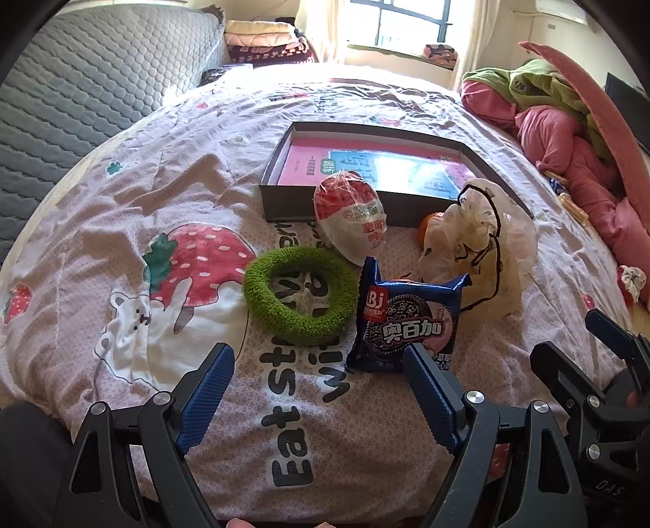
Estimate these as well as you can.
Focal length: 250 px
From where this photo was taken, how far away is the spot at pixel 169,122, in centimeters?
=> It's roughly 43.2 cm from the lens.
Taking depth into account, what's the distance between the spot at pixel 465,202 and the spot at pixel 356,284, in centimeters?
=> About 10.4 cm.
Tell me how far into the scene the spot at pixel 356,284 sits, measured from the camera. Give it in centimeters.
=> About 17.3 cm from the camera.
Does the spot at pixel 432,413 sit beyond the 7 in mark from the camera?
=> no
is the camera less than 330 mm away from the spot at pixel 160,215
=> yes
